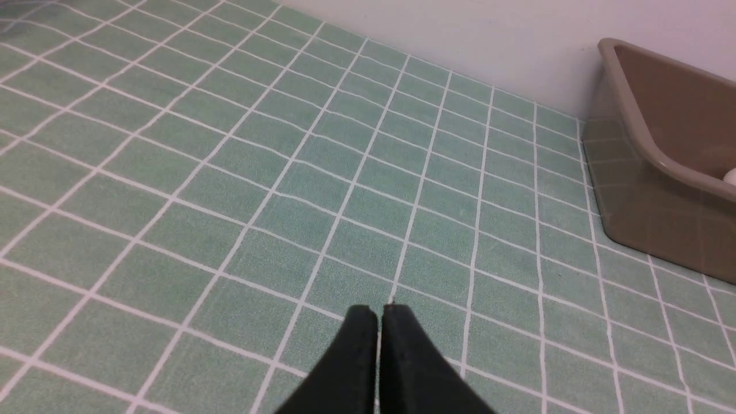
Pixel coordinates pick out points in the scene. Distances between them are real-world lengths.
Query: How much is the distance from point column 69, row 345 to point column 548, row 126?
Result: ~442 millimetres
Query: From this vantage point, how far off is point column 232, row 91?
Result: ~399 millimetres
Query: How far is point column 19, row 302 from point column 166, row 157?
Result: ~123 millimetres
Query: Measure how far point column 234, row 54 and point column 702, row 86 are from each other.
Result: ~424 millimetres
Query: Is point column 166, row 157 nearer to the camera than point column 234, row 54, or the other way round?
Result: point column 166, row 157
Query: Is point column 548, row 126 more than 200 millimetres from where the picture was taken? Reply YES or NO.
Result: YES
Query: Checking: how far is point column 19, row 302 from my camera right now?
Result: ~234 millimetres
Query: What depth does the camera see point column 702, row 86 at?
Result: ~481 millimetres
